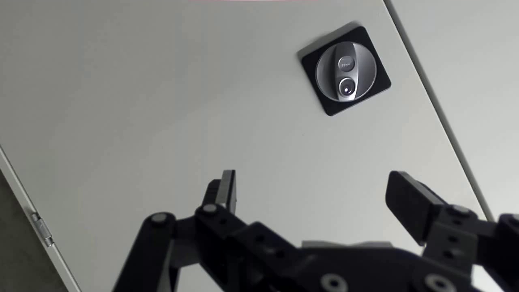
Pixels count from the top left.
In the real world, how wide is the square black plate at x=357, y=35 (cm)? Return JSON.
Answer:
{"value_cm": 8.7}
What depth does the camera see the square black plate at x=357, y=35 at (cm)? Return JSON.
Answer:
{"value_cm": 34.6}
